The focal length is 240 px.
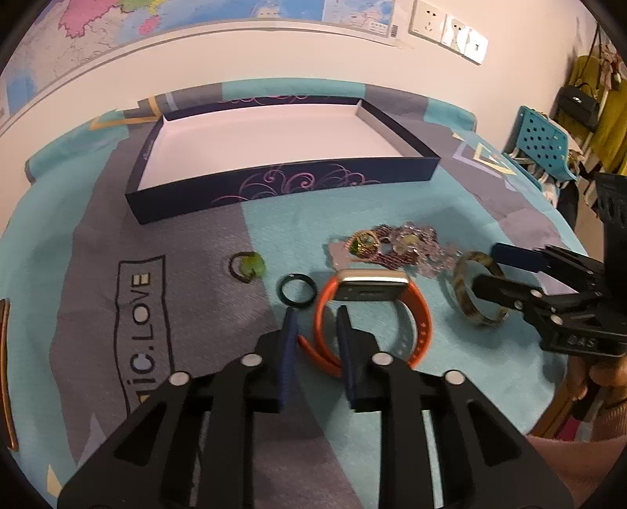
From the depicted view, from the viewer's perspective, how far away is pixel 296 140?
0.25 meters

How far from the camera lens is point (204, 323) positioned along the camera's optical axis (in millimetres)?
120

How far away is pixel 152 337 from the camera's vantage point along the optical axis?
4.25 inches

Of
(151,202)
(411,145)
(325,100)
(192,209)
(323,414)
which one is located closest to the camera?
(323,414)

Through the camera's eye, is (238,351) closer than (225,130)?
Yes

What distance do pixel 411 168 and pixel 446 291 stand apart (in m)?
0.13

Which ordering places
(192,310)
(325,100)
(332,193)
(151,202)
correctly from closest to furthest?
(192,310)
(151,202)
(332,193)
(325,100)

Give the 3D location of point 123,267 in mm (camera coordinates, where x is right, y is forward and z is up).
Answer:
(-136, 131, -10)

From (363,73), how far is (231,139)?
0.30 m

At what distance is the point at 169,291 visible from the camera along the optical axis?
12.8 centimetres

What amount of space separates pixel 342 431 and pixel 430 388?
0.06 meters

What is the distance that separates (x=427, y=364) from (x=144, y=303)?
17.4 cm

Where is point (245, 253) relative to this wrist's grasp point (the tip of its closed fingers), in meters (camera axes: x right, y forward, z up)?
(-0.045, 0.022, 0.034)

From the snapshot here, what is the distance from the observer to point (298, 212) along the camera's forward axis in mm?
183

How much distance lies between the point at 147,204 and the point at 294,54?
1.118 ft

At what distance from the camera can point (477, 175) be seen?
0.28 meters

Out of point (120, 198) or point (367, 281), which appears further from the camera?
point (120, 198)

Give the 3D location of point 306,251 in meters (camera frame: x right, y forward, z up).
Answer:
(-0.006, 0.161, 0.001)

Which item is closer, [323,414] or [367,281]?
[323,414]

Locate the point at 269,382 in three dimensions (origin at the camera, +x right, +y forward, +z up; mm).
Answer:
(-15, 69, -42)

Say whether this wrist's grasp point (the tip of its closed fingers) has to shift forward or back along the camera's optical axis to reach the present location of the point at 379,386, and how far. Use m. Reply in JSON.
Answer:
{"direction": "back", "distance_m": 0.063}

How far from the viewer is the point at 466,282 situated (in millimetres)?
159

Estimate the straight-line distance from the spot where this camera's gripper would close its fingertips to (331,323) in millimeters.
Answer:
11

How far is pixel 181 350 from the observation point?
0.353ft

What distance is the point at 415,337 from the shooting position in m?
0.13

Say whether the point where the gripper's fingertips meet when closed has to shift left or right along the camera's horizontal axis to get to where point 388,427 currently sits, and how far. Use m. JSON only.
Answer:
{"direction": "right", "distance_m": 0.019}

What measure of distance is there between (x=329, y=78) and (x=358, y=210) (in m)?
0.32
